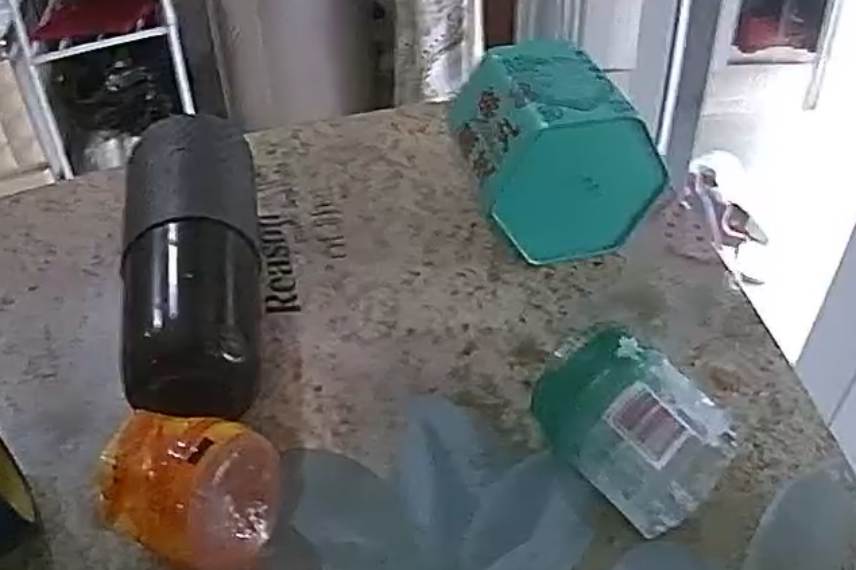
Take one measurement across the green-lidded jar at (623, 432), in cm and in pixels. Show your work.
Physical size ≈ 6.1 cm
Edge pixels: (583, 475), (682, 372)
Apparent size = √((682 - 583)² + (475 - 372)²) = 143 px
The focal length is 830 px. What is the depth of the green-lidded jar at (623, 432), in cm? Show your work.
Depth = focal length · physical size / apparent size = 830 · 6.1 / 143 = 35.4 cm
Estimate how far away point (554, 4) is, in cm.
155.0
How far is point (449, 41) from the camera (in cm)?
152.1
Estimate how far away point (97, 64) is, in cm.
164.7
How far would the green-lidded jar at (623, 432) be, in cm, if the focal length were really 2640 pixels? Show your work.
Depth = focal length · physical size / apparent size = 2640 · 6.1 / 143 = 112.6 cm
